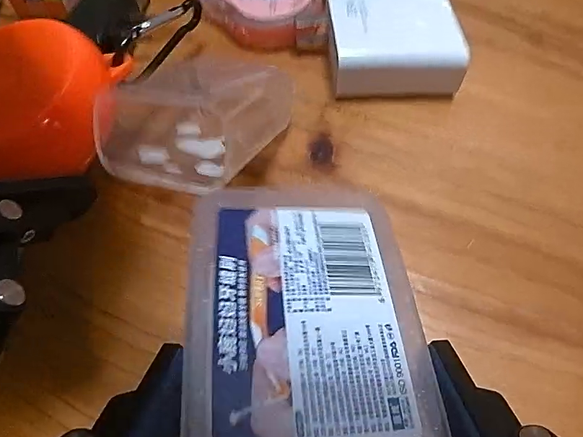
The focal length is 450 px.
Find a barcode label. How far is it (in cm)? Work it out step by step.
Position in the image: (346, 250)
Edge pixels: (322, 260), (373, 251)
Apparent span = sqrt((373 - 322)^2 + (260 - 251)^2) = 52 px
Physical span ≈ 1.4 cm
Distance from the camera = focal length * physical span / apparent span = 450 * 1.4 / 52 = 12.1 cm
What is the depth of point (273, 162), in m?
0.173
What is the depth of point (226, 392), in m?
0.089
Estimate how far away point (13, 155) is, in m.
0.100
